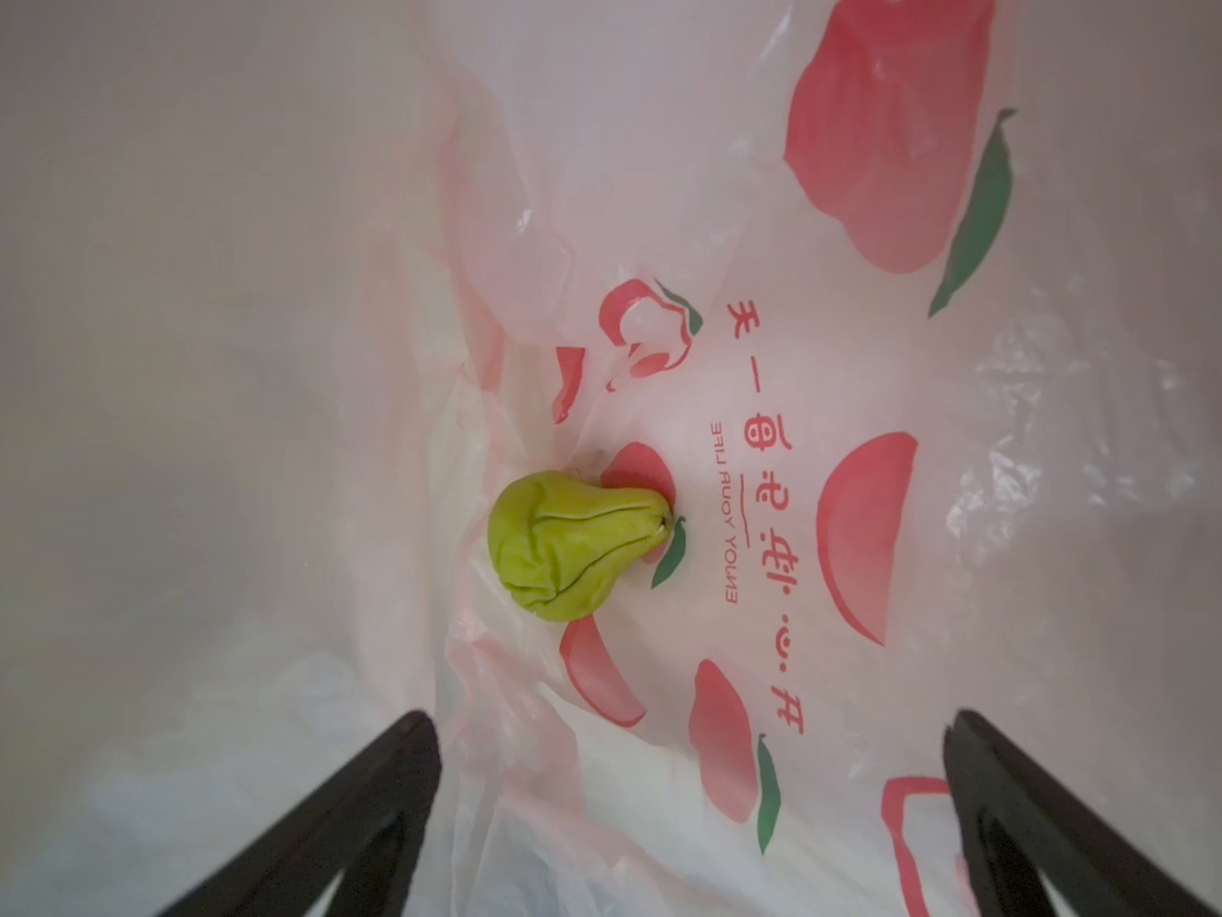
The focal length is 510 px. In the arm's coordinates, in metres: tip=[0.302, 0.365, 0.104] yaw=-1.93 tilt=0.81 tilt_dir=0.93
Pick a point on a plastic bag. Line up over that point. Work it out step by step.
Plastic bag: at (853, 380)
Going straight down, the gripper lands at: (899, 572)
Gap right in the picture ≈ -0.021 m
Gap up in the picture ≈ 0.053 m
Picture right, in the arm's axes = (cos(yaw), sin(yaw)) = (cos(-1.93), sin(-1.93)) = (-0.352, -0.936)
Picture up, in the arm's axes = (-sin(yaw), cos(yaw)) = (0.936, -0.352)
Move = gap right · picture right + gap up · picture up = -0.021 · (-0.352, -0.936) + 0.053 · (0.936, -0.352) = (0.057, 0.001) m
Target = tip + move = (0.302, 0.365) + (0.057, 0.001) = (0.359, 0.366) m
Length of the move = √(0.057² + 0.001²) = 0.057 m
Lined up before the move (within 0.02 m)? 0.057 ≥ 0.02, so no
